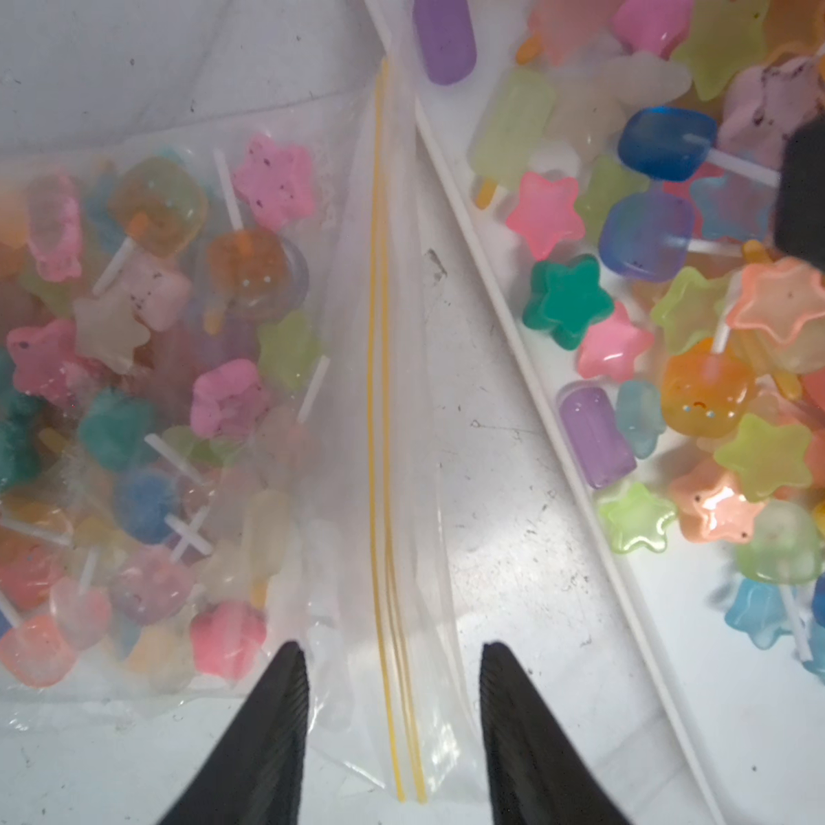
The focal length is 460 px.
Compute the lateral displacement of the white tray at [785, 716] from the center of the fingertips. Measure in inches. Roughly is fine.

right: 5 in

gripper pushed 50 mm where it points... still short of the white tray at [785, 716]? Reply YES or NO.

NO

